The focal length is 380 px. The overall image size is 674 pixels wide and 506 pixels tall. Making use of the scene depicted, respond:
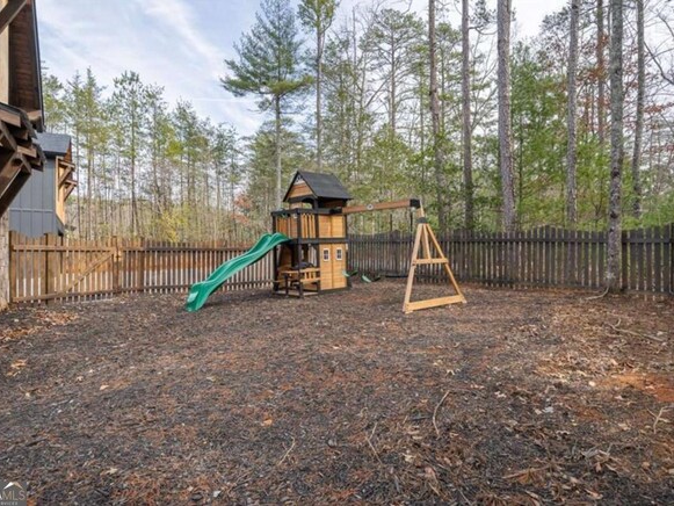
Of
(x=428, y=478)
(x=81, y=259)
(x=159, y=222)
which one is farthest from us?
(x=159, y=222)

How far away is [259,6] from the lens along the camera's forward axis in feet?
57.5

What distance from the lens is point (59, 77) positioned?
20769 millimetres

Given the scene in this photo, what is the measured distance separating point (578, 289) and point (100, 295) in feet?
35.3

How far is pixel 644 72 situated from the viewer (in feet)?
43.6

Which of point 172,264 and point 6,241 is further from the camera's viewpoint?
point 172,264

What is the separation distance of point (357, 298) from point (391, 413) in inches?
219

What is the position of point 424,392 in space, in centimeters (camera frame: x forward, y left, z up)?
(301, -68, -110)

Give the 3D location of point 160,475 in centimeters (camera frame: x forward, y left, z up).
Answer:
(202, 96, -120)

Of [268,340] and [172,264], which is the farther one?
[172,264]

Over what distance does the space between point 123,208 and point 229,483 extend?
1082 inches

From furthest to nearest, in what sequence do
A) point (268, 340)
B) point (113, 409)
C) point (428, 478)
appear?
point (268, 340)
point (113, 409)
point (428, 478)

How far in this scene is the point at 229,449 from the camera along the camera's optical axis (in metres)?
2.28

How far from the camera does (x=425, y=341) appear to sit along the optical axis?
4.55 metres

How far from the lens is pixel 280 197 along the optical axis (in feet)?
60.8

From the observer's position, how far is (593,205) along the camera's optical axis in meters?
11.6

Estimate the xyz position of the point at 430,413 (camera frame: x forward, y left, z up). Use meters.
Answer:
(2.67, -0.65, -1.12)

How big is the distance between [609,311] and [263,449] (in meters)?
6.33

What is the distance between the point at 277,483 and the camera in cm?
197

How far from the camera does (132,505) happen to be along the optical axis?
70.6 inches

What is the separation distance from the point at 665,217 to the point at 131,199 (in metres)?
26.1

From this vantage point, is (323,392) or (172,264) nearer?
(323,392)

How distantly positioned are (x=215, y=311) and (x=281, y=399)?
4.42 m
